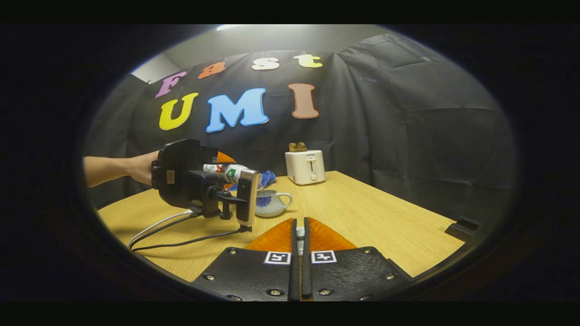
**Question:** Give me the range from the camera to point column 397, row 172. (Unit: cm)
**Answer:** Around 54.3 centimetres

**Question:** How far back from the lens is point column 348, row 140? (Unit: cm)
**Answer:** Around 73.2 centimetres

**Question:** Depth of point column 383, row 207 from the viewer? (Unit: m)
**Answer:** Around 0.281 metres

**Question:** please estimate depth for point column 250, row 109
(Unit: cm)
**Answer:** Around 68.3 centimetres

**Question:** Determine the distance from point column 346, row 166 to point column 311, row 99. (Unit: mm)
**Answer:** Around 504 millimetres

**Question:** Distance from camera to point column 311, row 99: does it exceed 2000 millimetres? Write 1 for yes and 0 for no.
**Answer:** 0

